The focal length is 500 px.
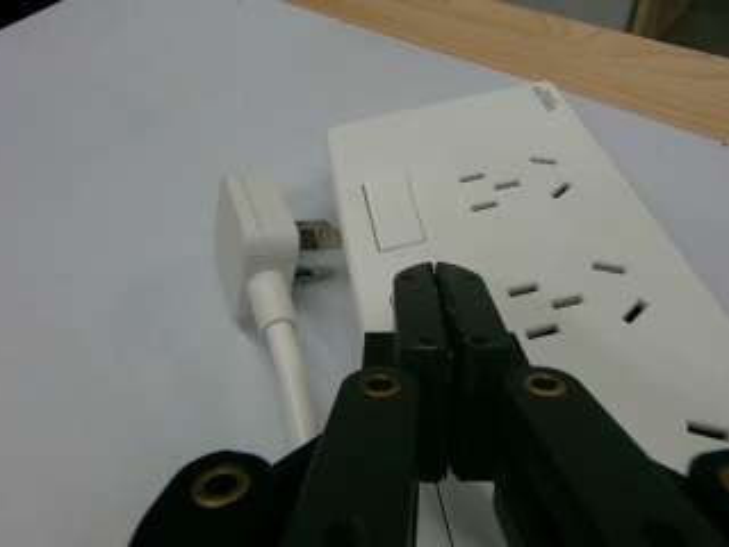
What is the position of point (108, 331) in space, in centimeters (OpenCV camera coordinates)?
(-8.5, 1.9, 16.9)

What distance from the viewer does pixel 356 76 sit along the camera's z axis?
0.794 ft

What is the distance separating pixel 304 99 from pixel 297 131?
2.5 centimetres

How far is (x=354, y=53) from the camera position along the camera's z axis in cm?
25.5

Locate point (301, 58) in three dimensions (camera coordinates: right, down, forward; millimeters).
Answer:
(-32, -113, 260)

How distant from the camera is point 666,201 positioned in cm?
16.6

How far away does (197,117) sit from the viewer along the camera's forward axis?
241 mm

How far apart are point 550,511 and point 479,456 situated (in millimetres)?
20

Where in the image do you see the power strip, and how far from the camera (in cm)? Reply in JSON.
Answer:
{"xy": [593, 274], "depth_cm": 12.4}

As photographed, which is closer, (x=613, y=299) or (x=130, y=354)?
(x=613, y=299)

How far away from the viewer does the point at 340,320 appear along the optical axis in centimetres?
15.7

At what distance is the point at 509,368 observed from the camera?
7.4 centimetres

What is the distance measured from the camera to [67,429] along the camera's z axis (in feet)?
0.489

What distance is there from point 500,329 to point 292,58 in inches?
8.98

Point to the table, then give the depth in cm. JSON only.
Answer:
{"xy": [58, 229], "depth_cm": 20.6}

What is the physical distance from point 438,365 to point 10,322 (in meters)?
0.170

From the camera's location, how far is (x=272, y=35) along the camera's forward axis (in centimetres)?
28.0

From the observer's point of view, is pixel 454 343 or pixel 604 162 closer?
pixel 454 343

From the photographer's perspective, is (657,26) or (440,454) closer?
(440,454)

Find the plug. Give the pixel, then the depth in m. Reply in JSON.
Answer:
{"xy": [251, 245], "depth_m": 0.136}
